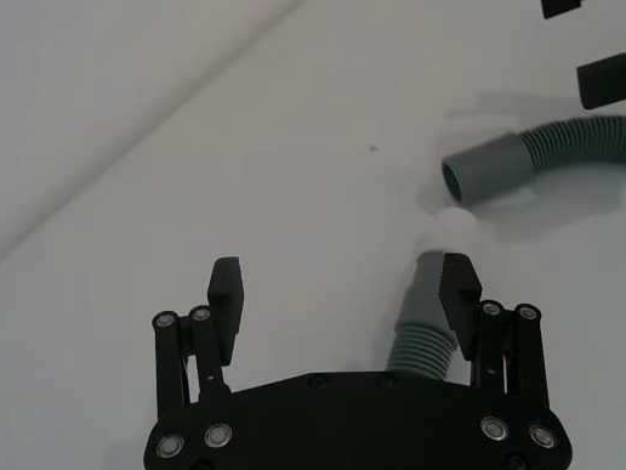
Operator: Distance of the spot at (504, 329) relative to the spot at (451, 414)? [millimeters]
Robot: That's roughly 40 mm.
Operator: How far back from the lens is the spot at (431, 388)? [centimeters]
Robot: 10.3 cm or so.
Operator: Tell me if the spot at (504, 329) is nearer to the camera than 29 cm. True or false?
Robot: true
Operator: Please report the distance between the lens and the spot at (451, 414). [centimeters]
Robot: It's roughly 9.8 cm from the lens.
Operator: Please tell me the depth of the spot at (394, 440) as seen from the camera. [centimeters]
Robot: That's 9.4 cm.
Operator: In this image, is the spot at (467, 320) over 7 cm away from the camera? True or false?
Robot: true
